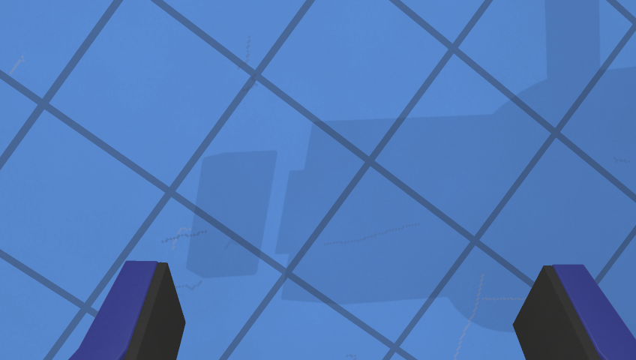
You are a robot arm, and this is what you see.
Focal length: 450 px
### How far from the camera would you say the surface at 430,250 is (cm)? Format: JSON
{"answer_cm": 14.0}

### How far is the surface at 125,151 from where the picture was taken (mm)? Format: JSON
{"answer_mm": 128}

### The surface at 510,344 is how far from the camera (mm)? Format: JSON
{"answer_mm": 145}

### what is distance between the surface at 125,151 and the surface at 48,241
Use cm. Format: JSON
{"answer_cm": 3.4}

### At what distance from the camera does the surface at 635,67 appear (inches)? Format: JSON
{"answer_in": 5.5}

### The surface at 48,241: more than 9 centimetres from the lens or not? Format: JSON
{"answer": true}

